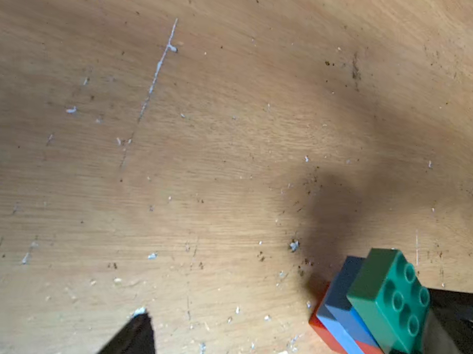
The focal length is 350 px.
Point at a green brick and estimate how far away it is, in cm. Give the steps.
Position in the image: (388, 294)
Edges: (362, 320), (420, 283)
Apparent size = sqrt((420 - 362)**2 + (320 - 283)**2) = 69 px
Real size ~ 3.5 cm
Distance = focal length * real size / apparent size = 350 * 3.5 / 69 = 17.8 cm
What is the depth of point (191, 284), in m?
0.186
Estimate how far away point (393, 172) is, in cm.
32.7
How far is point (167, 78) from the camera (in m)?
0.192
